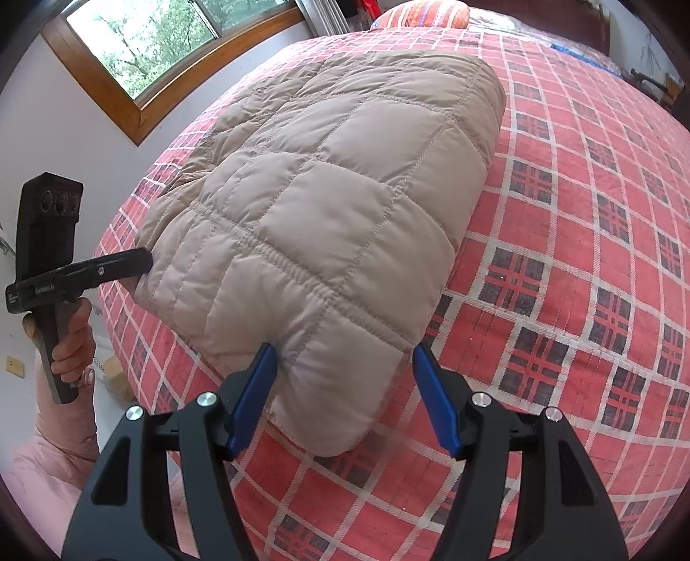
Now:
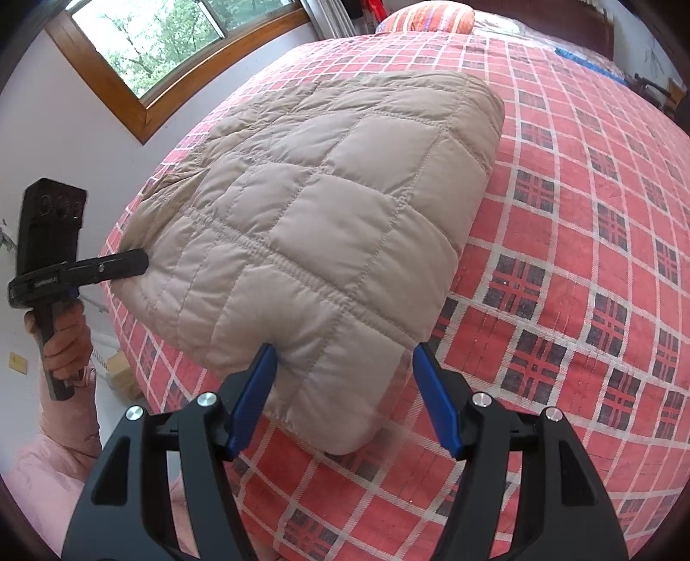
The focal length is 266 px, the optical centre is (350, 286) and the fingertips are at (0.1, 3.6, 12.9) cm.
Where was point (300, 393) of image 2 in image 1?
[290, 393]
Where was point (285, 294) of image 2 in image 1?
[273, 287]
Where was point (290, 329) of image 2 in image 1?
[278, 324]
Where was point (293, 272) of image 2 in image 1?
[279, 263]
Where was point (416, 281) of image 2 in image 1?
[409, 275]
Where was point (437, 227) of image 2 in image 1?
[434, 219]
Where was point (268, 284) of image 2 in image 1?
[256, 276]
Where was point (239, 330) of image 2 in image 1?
[229, 323]
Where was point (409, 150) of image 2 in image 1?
[410, 136]
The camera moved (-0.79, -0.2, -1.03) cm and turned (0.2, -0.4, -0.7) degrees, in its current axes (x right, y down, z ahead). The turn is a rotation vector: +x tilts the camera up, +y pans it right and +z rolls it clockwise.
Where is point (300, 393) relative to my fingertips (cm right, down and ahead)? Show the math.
Match in image 1: (290, 393)
Lens distortion: too large to triangulate
Depth ≈ 14.4 cm
Right of the camera ≈ -2.9 cm
Down from the camera ≈ 6.2 cm
Offset = (right, down, depth) − fingertips = (-2.9, 6.2, 14.4) − (0.1, 3.6, 12.9) = (-3.0, 2.6, 1.5) cm
Between the fingers? no
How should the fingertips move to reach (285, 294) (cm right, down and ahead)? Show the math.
Match in image 1: (273, 287)
Lens distortion: too large to triangulate
Depth ≈ 13.5 cm
Right of the camera = (x − centre x) × depth / focal length = (285 − 350) × 13.5 / 266 = -3.3 cm
Down from the camera = (y − centre y) × depth / focal length = (294 − 286) × 13.5 / 266 = 0.4 cm
Offset = (right, down, depth) − fingertips = (-3.3, 0.4, 13.5) − (0.1, 3.6, 12.9) = (-3.4, -3.2, 0.6) cm
Between the fingers? no
